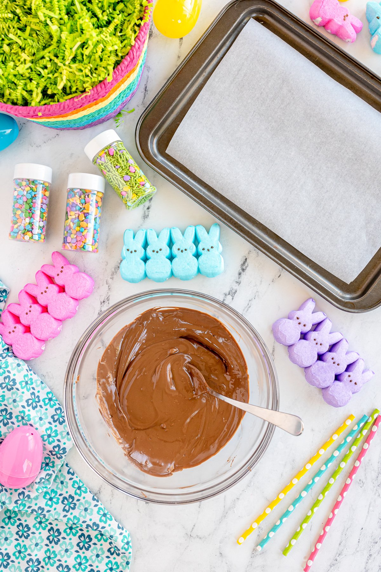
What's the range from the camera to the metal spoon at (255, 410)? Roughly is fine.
0.52 meters
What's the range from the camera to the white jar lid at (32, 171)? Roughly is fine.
0.60 meters
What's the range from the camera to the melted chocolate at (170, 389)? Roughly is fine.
0.57 meters
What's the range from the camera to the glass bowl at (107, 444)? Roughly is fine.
0.59 meters
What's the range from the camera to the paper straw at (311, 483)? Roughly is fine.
0.63 meters
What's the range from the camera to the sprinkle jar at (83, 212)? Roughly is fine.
0.60 meters
